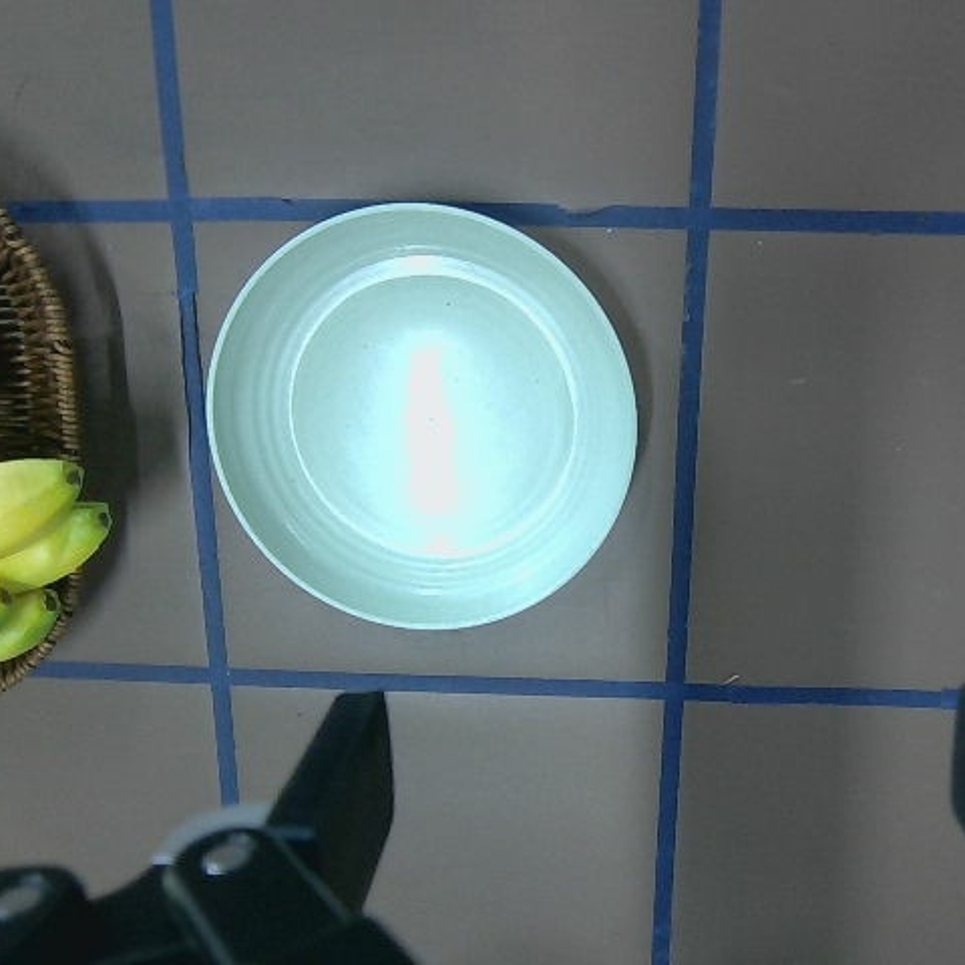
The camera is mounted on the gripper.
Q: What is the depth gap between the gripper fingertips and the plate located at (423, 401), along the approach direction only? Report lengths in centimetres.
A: Around 29.4 centimetres to go.
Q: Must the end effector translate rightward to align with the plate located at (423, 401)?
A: no
